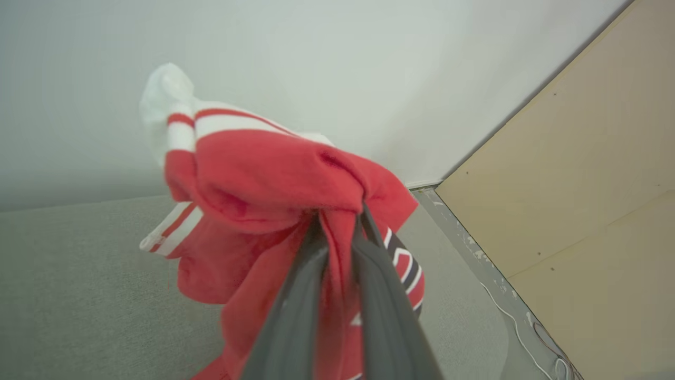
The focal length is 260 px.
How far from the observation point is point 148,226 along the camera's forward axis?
0.352 metres

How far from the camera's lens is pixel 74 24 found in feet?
0.854

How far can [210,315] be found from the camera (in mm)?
304

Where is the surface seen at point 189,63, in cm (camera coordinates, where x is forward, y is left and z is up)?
(35.9, 21.3, 20.0)

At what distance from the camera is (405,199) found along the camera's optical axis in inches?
4.67

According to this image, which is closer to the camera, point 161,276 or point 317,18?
point 161,276

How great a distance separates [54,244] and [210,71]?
0.992 feet

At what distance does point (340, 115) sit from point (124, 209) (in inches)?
17.45

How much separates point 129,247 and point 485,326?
66.6 cm

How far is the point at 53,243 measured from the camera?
287mm

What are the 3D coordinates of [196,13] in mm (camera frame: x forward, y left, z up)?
(322, 184, 246)

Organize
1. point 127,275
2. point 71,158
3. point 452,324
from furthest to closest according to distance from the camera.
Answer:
point 452,324
point 71,158
point 127,275

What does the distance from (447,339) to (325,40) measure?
583 mm

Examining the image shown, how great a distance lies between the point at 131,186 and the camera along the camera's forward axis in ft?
1.440

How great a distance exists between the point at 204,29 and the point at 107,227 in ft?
0.971

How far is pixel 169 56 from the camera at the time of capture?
33.8 centimetres

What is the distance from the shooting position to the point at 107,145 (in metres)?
0.371

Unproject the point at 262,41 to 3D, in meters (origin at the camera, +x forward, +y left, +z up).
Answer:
(0.394, 0.117, 0.251)

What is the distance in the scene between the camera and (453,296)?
56.6cm

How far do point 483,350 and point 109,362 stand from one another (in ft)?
1.928

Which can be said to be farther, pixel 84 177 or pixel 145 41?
pixel 84 177

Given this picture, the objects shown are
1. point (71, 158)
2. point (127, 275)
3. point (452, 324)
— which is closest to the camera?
point (127, 275)

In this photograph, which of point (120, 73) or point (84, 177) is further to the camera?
point (84, 177)
